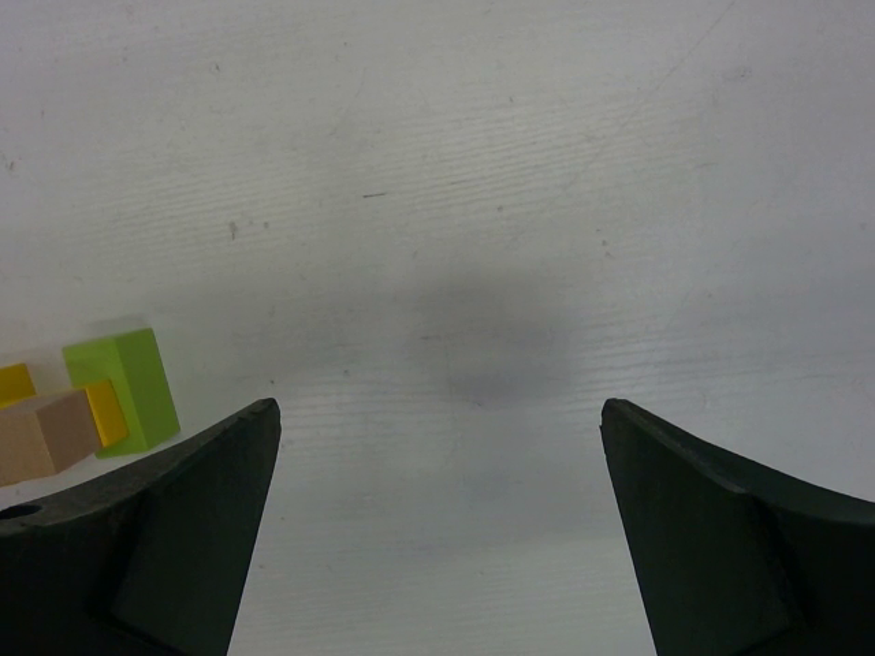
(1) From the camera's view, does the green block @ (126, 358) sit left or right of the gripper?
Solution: Left.
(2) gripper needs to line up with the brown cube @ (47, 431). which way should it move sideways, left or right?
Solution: Left.
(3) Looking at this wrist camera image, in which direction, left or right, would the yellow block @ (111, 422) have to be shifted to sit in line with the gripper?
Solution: Right.
